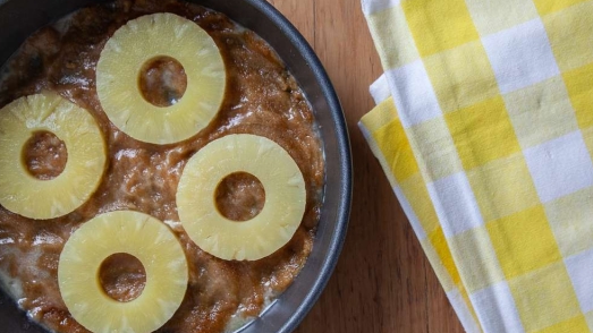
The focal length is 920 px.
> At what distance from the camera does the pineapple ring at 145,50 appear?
Approximately 536mm.
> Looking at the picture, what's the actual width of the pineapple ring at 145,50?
76mm wide.
